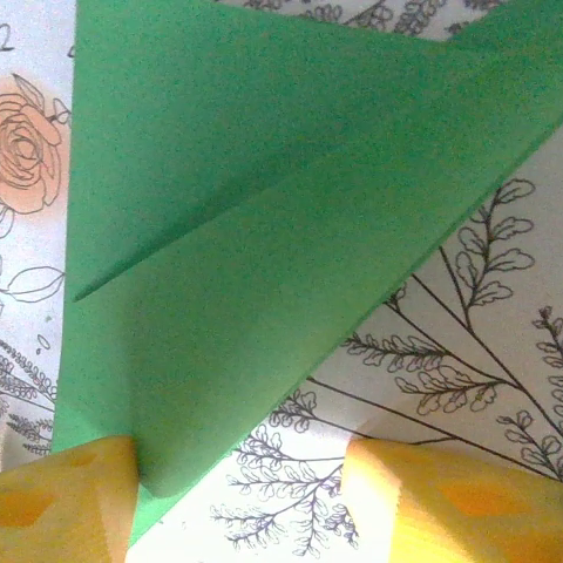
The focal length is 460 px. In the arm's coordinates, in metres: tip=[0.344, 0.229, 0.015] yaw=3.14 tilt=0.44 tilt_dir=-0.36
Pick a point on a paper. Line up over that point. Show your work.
Paper: pixel (264, 235)
Where the gripper would land: (260, 439)
Gap right in the picture ≈ 0.004 m
Gap up in the picture ≈ 0.046 m
Picture right, in the arm's axes = (cos(yaw), sin(yaw)) = (cos(3.14), sin(3.14)) = (-1.000, 0.002)
Picture up, in the arm's axes = (-sin(yaw), cos(yaw)) = (-0.002, -1.000)
Move = gap right × picture right + gap up × picture up = 0.004 × (-1.000, 0.002) + 0.046 × (-0.002, -1.000) = (-0.004, -0.046) m
New position = tip + move = (0.344, 0.229) + (-0.004, -0.046) = (0.340, 0.183) m
Distance to move = √((-0.004)² + (-0.046)²) = 0.046 m
Lined up to begin with (within 0.02 m)? 0.046 ≥ 0.02, so no
